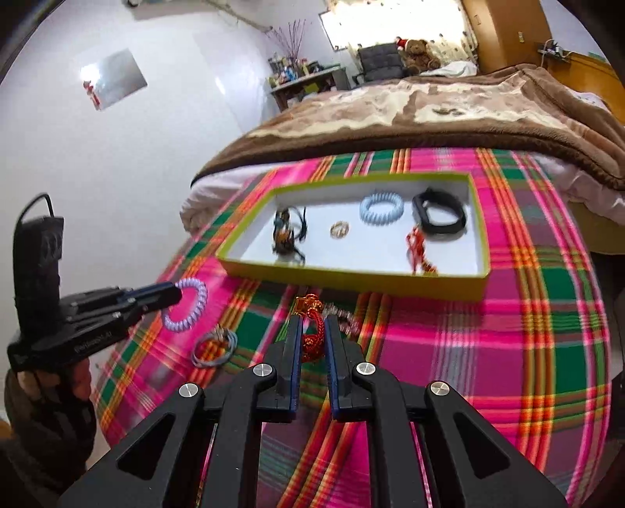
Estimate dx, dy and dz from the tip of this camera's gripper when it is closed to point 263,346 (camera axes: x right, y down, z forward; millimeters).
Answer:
(-43, 38, 73)

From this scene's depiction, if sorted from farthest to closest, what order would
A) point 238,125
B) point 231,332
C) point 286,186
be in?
point 238,125 → point 286,186 → point 231,332

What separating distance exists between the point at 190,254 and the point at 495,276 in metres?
0.416

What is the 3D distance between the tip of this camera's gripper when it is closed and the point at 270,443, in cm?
10.0

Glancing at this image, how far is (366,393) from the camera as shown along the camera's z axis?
7.0 centimetres

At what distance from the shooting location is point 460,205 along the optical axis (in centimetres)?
20.6

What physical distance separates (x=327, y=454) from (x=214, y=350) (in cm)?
14.8

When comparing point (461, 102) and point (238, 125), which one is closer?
point (461, 102)

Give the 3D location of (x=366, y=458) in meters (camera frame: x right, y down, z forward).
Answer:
(0.035, 0.123, 0.110)

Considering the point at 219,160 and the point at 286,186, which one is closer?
the point at 286,186

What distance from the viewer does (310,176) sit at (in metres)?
0.404

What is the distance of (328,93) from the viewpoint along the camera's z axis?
5.127 ft

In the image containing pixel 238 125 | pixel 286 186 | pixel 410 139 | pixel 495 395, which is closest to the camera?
pixel 495 395

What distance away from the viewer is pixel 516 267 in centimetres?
15.3

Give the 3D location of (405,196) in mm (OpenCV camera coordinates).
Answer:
(115, -79, 267)

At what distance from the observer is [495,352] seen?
0.402 feet

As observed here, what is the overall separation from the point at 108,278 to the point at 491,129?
1708 millimetres

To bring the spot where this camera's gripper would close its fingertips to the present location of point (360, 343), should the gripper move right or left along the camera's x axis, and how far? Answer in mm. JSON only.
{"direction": "right", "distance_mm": 37}

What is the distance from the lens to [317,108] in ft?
3.623

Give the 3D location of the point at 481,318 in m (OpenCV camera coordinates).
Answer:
(0.128, 0.042, 0.144)

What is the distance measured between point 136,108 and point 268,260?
1594 mm

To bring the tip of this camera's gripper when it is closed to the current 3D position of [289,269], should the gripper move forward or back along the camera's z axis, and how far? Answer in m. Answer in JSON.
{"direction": "forward", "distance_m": 0.087}

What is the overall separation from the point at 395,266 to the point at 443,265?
0.044m

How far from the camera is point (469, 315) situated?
0.493 feet

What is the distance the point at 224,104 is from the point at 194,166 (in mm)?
657

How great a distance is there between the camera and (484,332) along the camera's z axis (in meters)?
0.136

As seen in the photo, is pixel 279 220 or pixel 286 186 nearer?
pixel 279 220
